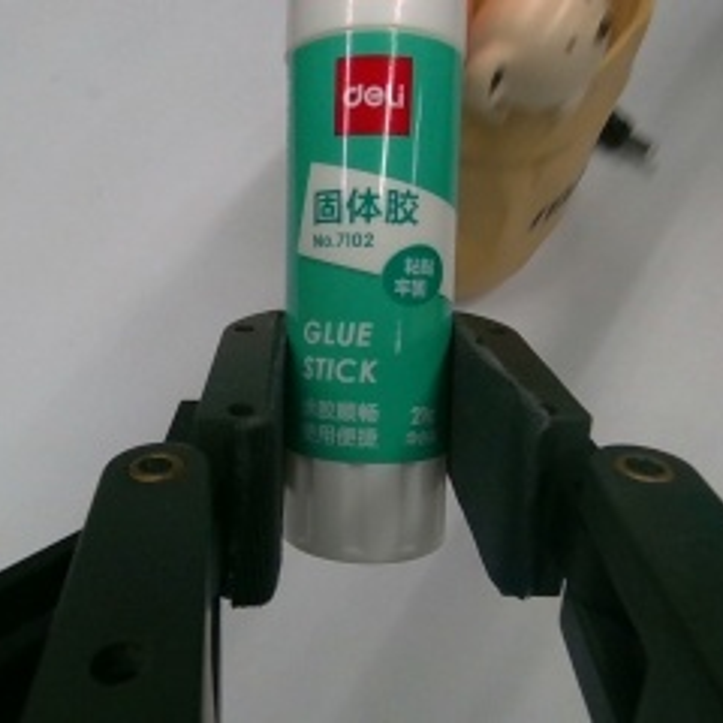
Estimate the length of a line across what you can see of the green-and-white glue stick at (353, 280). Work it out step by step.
Real span ≈ 2.1 cm
Opposite edges: (290, 280), (453, 282)
Span in the image = √((453 - 290)² + (282 - 280)²) = 163 px
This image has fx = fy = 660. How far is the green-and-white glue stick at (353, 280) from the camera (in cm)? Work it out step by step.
Depth = focal length · real span / span in the image = 660 · 2.1 / 163 = 8.5 cm
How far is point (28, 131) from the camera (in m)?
0.248
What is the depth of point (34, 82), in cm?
25.9
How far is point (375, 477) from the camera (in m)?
0.085
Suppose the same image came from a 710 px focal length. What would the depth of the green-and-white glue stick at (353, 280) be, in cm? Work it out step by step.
Depth = focal length · real span / span in the image = 710 · 2.1 / 163 = 9.1 cm
